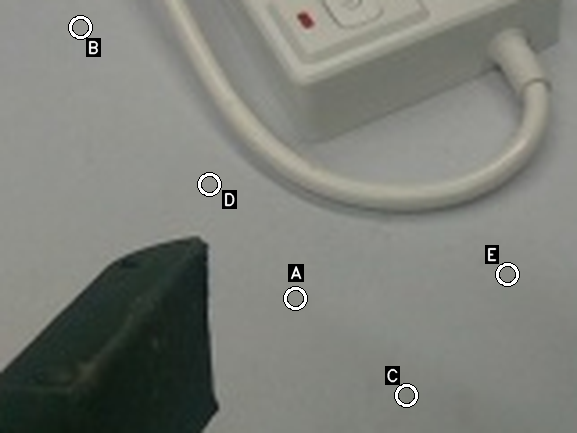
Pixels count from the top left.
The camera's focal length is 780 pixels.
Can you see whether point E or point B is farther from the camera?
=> point B
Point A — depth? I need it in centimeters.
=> 19.8 cm
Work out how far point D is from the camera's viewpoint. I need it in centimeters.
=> 22.4 cm
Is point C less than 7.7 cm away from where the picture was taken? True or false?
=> false
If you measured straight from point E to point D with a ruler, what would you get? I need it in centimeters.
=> 8.6 cm
